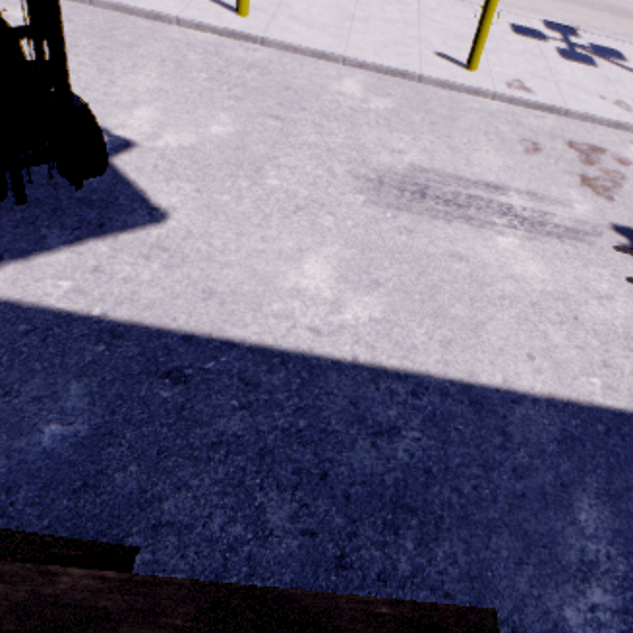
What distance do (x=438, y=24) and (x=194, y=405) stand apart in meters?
10.4

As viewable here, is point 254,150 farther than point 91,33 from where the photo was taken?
No

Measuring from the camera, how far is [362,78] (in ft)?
32.2

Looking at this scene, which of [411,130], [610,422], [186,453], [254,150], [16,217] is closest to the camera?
[186,453]

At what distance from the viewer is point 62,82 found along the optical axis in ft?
18.1

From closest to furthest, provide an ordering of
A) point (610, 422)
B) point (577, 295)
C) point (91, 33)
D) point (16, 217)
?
point (610, 422)
point (16, 217)
point (577, 295)
point (91, 33)

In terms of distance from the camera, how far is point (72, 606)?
1.66 metres

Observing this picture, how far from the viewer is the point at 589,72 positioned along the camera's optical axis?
11653 mm

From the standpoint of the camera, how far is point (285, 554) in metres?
3.85

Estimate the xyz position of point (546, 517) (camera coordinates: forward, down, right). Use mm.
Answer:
(4270, 1460, 1669)

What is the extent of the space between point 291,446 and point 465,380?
1677 millimetres

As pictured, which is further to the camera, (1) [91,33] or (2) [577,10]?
(2) [577,10]

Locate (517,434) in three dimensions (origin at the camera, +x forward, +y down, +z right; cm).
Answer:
(482, 96, 163)

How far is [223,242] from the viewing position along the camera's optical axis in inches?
242

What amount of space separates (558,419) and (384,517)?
6.16 ft

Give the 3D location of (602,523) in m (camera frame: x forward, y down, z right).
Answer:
(4.29, 1.52, 2.11)

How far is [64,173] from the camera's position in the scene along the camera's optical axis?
6215 millimetres

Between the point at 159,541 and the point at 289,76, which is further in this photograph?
the point at 289,76

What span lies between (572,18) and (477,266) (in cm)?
1250

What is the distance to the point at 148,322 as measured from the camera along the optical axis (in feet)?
17.0

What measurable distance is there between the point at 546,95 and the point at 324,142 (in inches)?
184

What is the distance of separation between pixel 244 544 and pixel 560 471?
2455 mm

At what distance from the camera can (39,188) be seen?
6343 mm
